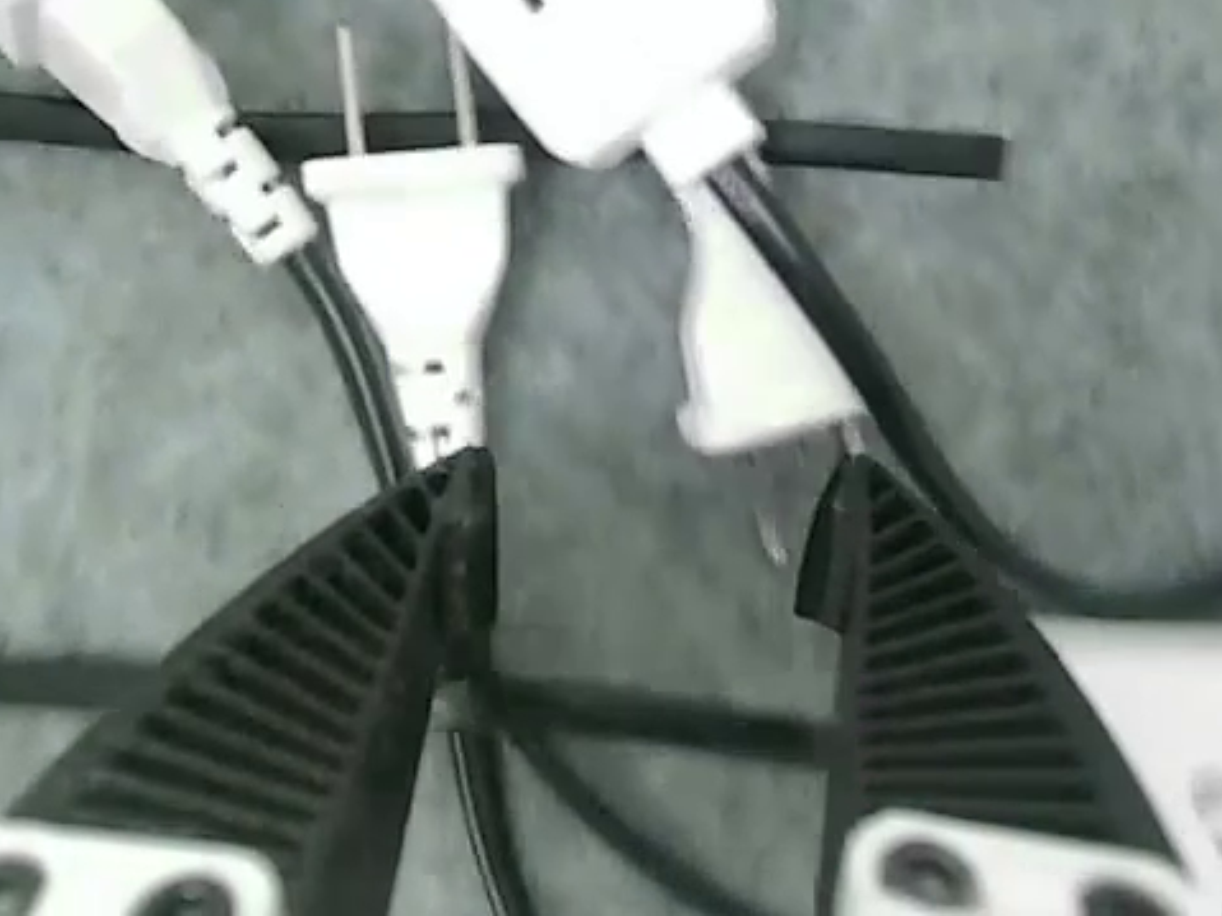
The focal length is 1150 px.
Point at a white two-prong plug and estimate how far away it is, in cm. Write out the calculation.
Location: (419, 215)
Edge pixels: (339, 265), (507, 197)
Apparent size = √((507 − 339)² + (265 − 197)²) = 181 px
Physical size ≈ 2.1 cm
Distance from the camera = focal length × physical size / apparent size = 1150 × 2.1 / 181 = 13.3 cm
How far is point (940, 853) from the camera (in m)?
0.074
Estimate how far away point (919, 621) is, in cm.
10.1
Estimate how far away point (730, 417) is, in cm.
13.3
